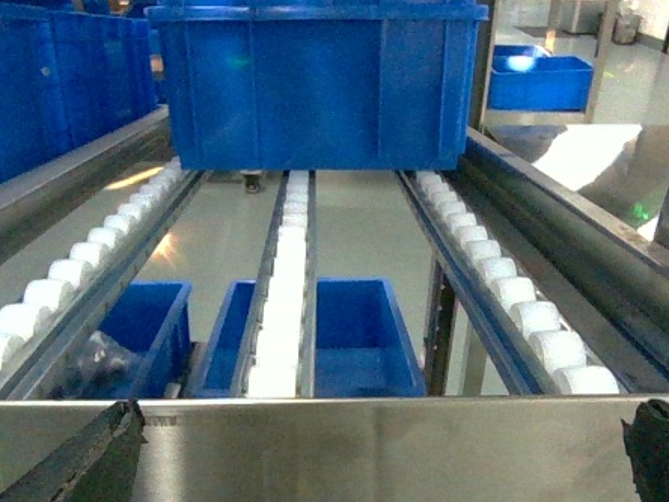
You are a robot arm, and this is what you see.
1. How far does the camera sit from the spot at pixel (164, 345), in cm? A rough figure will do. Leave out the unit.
107
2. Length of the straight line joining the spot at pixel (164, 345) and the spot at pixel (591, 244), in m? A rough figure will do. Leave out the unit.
0.82
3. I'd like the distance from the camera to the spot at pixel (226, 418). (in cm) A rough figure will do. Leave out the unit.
21
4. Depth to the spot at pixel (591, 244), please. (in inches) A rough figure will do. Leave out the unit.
17
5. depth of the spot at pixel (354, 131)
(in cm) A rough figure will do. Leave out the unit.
67
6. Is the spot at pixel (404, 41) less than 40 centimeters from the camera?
no
